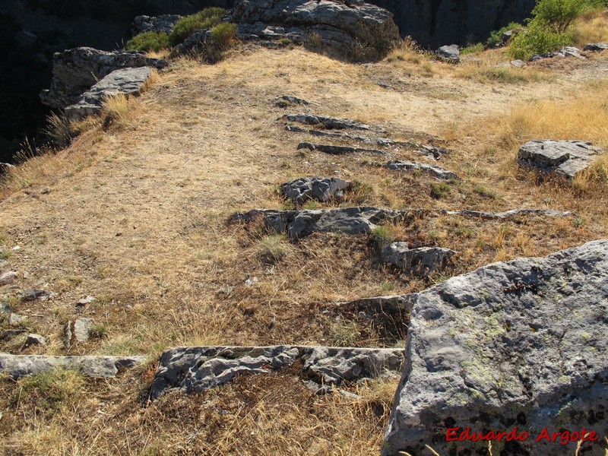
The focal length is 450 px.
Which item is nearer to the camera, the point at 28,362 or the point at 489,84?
the point at 28,362

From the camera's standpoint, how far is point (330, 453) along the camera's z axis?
3.43 m

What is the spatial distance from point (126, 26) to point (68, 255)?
5511 cm

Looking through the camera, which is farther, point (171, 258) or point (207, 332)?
point (171, 258)

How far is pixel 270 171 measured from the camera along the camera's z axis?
29.9 feet

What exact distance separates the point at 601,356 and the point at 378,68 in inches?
606

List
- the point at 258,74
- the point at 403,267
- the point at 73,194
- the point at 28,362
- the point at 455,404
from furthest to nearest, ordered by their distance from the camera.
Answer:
the point at 258,74 → the point at 73,194 → the point at 403,267 → the point at 28,362 → the point at 455,404

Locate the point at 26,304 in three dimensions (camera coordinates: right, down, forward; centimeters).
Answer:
(-366, 101, 598)

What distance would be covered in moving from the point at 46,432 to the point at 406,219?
503cm

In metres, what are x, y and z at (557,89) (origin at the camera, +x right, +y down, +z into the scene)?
(8.20, -4.49, 14.68)

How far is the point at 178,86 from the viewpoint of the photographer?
46.4ft

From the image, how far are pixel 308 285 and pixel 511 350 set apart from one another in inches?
124

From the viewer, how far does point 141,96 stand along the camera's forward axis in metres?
13.7

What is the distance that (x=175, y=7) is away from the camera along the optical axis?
5591cm

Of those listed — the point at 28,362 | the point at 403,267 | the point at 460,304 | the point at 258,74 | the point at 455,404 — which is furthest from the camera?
the point at 258,74

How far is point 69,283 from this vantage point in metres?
6.30

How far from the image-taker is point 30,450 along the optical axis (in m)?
3.82

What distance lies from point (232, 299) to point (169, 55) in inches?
589

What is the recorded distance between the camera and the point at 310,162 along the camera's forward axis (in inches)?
368

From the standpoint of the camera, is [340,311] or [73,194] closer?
[340,311]

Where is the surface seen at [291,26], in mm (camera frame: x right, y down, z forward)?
(-509, -8164, 18422)

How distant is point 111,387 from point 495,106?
40.5 ft

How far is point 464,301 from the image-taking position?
10.6 feet
